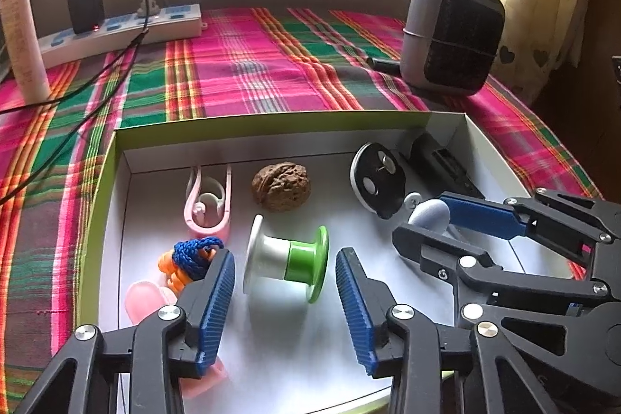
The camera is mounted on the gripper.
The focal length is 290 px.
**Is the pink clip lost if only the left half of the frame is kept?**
no

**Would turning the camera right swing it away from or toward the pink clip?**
away from

